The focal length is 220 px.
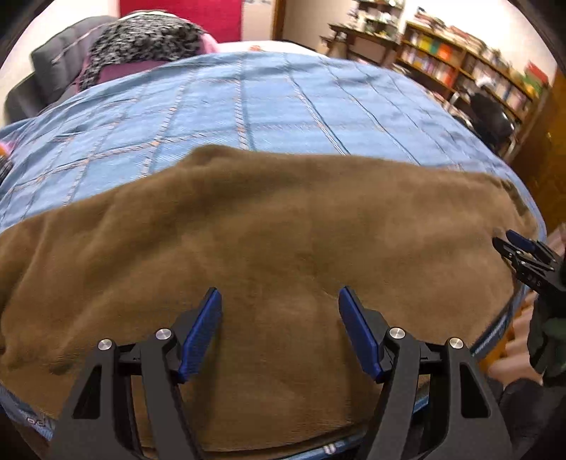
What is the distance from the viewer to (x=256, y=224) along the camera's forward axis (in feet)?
0.507

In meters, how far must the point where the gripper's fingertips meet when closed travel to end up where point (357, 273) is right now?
0.054

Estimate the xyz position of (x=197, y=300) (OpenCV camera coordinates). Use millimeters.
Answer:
(-50, 40, 121)

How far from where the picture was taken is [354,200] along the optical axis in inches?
6.91

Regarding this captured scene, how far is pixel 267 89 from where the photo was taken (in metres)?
0.390

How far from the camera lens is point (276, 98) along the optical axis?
36.3 centimetres

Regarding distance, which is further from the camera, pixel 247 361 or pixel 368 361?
pixel 247 361

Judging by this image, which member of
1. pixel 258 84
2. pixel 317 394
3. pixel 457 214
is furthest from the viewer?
pixel 258 84

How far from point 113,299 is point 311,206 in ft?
0.529

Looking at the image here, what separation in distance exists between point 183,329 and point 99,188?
0.247m

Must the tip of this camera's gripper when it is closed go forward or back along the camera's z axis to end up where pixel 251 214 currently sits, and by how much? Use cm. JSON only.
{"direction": "forward", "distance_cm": 2.8}

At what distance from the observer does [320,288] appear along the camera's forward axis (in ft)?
0.439

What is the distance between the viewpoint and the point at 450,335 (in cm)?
10.9

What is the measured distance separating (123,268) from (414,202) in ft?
0.824

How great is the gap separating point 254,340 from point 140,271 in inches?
3.47

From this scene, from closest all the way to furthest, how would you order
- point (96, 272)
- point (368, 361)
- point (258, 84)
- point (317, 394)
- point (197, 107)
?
point (368, 361), point (317, 394), point (96, 272), point (197, 107), point (258, 84)

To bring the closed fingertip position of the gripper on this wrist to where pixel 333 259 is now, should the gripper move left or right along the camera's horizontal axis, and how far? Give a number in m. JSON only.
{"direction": "right", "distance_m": 0.036}

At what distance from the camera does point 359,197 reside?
17.8 centimetres

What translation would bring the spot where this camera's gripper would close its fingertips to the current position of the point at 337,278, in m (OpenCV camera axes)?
(0.038, -0.006, 0.008)

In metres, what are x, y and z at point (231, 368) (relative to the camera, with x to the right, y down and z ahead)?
(-0.027, 0.074, 0.103)

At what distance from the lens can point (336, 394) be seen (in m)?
0.096

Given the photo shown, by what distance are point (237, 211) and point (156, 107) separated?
353mm

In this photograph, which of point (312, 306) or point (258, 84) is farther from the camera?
point (258, 84)

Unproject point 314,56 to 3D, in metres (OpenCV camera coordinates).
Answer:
(0.113, -0.589, 0.543)

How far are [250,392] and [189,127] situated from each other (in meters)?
0.335

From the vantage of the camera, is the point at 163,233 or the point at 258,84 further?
the point at 258,84

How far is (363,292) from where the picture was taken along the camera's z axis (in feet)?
0.435
